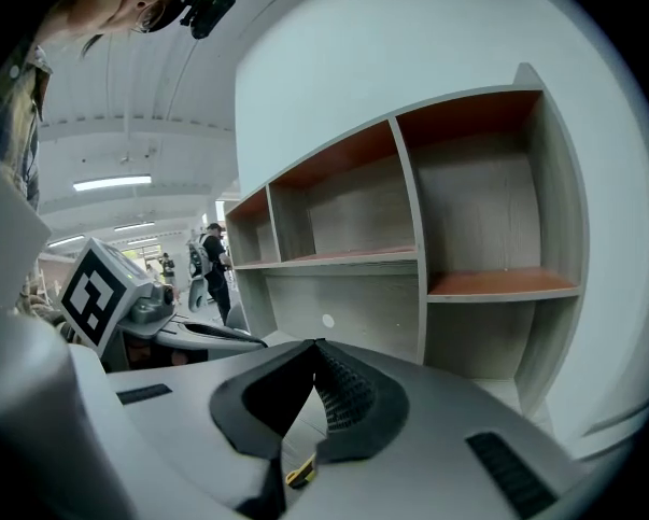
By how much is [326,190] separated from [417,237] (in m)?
0.30

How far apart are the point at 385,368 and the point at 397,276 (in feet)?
1.07

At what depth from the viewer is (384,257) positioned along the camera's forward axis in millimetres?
247

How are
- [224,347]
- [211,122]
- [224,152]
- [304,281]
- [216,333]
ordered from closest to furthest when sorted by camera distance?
[224,347], [216,333], [304,281], [211,122], [224,152]

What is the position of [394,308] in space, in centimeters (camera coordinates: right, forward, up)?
(17.5, 38.3, -12.1)

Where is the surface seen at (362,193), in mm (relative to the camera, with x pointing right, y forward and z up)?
(93, 377, 163)

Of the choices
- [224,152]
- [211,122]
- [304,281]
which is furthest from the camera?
[224,152]

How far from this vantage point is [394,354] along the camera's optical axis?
1.309 feet

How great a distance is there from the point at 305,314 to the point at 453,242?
0.51 metres

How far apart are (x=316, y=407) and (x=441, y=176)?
0.58 meters

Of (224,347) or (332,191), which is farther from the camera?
(332,191)

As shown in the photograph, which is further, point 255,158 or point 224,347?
point 255,158

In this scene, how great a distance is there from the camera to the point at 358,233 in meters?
0.40

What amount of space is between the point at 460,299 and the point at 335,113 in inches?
19.91

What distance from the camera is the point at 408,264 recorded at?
13.08 inches

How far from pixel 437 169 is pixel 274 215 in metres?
0.38

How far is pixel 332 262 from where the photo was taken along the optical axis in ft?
1.01

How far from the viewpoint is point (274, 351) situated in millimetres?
86

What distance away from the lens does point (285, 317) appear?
2.167ft

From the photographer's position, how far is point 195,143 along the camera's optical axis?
1.59 meters

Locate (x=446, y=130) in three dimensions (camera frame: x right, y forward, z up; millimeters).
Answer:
(223, 207, 231)

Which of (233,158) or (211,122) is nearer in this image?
(211,122)

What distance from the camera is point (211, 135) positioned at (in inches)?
61.05
